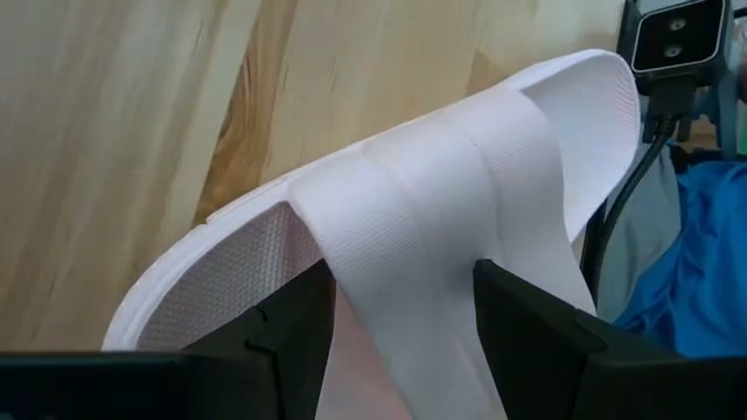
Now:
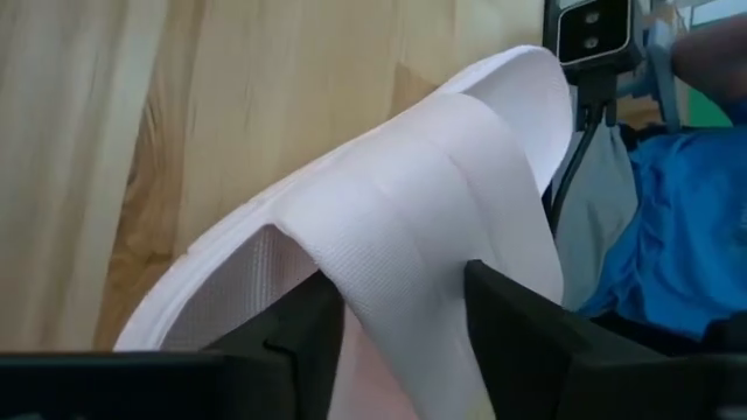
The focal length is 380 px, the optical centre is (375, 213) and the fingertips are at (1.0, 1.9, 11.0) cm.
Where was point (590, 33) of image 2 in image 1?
[672, 40]
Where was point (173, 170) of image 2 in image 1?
[261, 129]
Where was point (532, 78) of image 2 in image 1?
[597, 84]
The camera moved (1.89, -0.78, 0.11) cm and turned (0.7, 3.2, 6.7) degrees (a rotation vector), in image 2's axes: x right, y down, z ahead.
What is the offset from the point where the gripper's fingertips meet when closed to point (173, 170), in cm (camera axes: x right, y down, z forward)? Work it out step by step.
In image 1: (261, 129)
Lens distortion: small
Corrected for the turn = (261, 129) rotated by (-0.7, -3.2, -6.7) degrees = (229, 148)
Disparity in x = 229 - 173 = 56 px
Pixels from centre = 229 - 375 = -146 px
Depth = (focal length * move right - pixels from centre * move ahead) / disparity = (380 * 1.89 - (-146) * 0.11) / 56 = (718.2 - (-16.06)) / 56 = 734.26 / 56 = 13.1 cm
Right of the camera = (x - centre x) * depth / focal length = (173 - 375) * 13.1 / 380 = -7.0 cm
Down from the camera = (y - centre y) * depth / focal length = (170 - 213) * 13.1 / 380 = -1.5 cm
From the fingertips = (right, down, depth) - fingertips = (-7.0, -1.5, 13.1) - (1.0, 1.9, 11.0) = (-8.0, -3.4, 2.1) cm
Between the fingers? no
